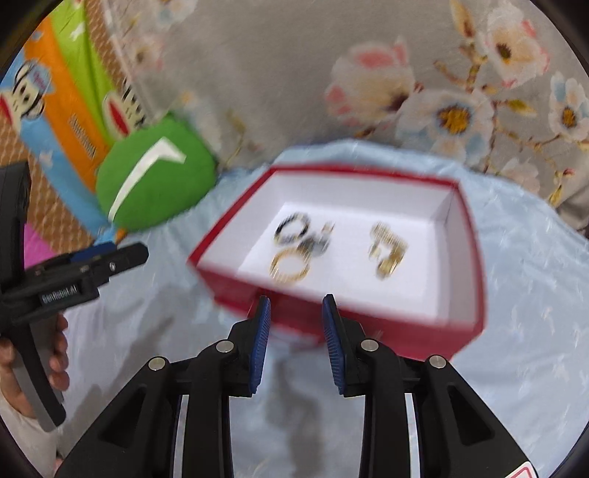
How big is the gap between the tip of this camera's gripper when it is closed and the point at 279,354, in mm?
141

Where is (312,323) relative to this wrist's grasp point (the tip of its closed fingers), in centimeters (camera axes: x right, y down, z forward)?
(1.6, 4.1, 9.4)

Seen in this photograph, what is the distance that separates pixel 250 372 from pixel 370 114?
1.508ft

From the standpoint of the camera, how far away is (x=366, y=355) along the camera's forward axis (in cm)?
7.1

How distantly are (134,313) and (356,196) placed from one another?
1.456 ft

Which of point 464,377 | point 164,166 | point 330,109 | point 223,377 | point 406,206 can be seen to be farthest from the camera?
point 164,166

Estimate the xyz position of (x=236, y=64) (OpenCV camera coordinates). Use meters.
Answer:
(-0.120, -0.372, 0.342)

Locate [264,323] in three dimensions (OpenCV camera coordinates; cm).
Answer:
(-1.4, 3.5, 9.9)

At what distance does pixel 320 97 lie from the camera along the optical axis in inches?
14.81

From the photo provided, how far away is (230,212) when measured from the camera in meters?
0.320

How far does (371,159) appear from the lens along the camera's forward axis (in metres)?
0.396

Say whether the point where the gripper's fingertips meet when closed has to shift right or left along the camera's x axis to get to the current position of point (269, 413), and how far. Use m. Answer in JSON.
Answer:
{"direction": "left", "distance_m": 0.029}

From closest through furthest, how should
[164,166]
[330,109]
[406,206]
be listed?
[406,206], [330,109], [164,166]

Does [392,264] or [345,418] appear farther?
[392,264]

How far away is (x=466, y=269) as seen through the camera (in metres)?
0.209

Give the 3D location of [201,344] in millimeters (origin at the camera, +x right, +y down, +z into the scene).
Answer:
(-125, 129, 265)

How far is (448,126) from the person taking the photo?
1.054 ft

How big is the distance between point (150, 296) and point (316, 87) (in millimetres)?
496

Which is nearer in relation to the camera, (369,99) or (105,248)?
(105,248)

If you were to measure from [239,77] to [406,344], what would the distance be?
0.531 m

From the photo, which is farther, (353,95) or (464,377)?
(353,95)

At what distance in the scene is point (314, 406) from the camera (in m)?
0.193

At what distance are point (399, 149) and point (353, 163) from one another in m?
0.109

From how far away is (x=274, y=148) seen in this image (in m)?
0.507

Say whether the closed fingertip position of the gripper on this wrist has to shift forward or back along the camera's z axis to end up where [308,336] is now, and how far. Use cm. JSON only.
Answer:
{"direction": "forward", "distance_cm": 11.8}

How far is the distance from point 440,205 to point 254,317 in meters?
0.348

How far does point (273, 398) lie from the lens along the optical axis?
205 mm
